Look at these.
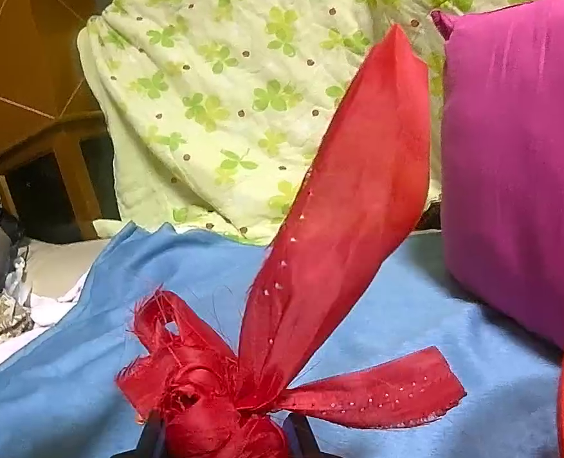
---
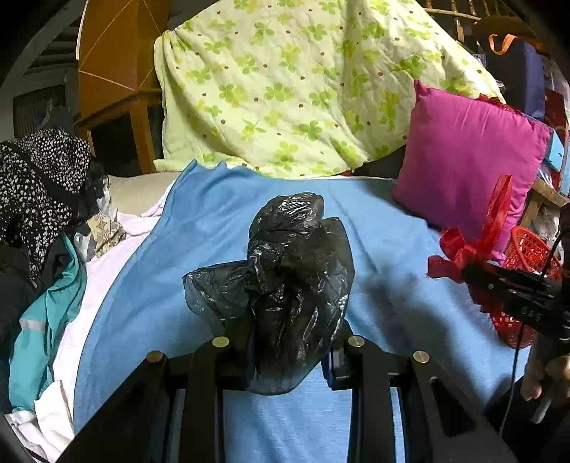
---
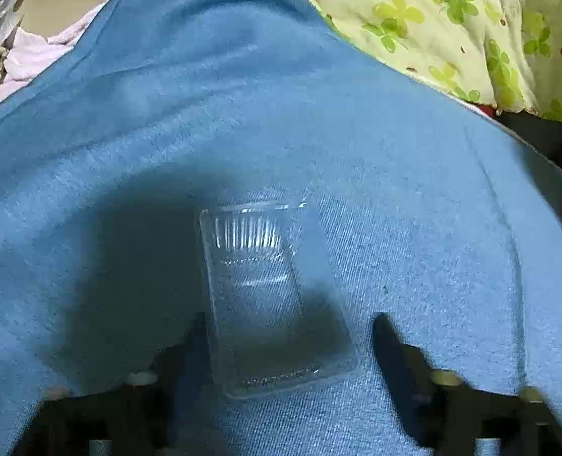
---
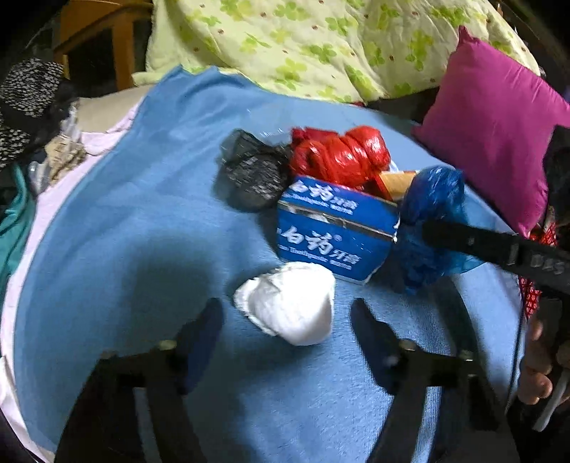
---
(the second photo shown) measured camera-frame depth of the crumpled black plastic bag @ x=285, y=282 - 98 millimetres
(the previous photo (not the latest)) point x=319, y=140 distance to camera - 236 millimetres
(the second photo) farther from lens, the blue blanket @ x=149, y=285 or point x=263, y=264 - The blue blanket @ x=149, y=285
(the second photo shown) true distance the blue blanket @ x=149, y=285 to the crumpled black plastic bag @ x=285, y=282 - 356 millimetres
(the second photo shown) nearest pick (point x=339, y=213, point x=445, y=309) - Point x=445, y=309
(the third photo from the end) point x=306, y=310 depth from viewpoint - 86 millimetres
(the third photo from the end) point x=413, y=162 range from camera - 459 millimetres
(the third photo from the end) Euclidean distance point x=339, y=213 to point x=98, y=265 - 644 millimetres
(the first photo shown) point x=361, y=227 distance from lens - 101 millimetres
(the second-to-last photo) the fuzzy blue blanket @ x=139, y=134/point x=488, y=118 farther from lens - Point x=488, y=118
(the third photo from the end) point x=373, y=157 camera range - 831 millimetres
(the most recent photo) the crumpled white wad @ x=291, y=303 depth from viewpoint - 127 millimetres
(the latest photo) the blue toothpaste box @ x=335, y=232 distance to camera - 154 millimetres
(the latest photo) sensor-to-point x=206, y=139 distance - 307 millimetres
